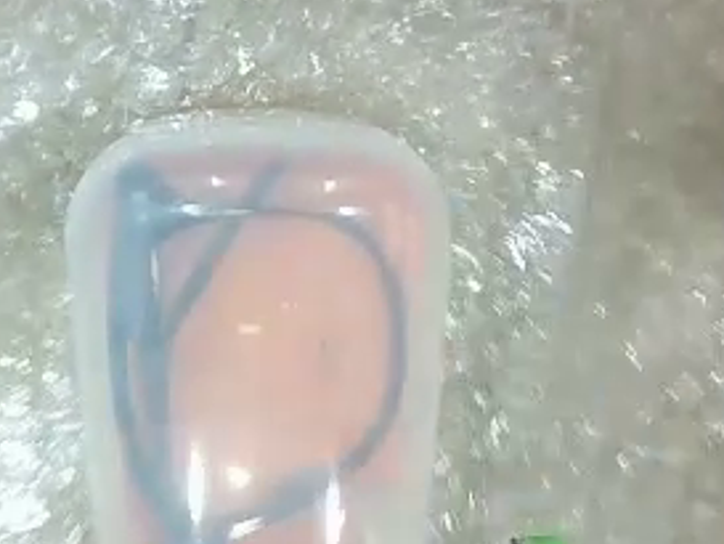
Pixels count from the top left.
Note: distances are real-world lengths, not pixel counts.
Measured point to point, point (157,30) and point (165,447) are 75mm apart.
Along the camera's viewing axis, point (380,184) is 158mm out.
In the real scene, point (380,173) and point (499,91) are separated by 33mm, point to point.
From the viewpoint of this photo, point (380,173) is 158mm away.
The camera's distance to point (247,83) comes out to 169mm.
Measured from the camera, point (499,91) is 174mm away.
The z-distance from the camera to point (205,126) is 161mm.
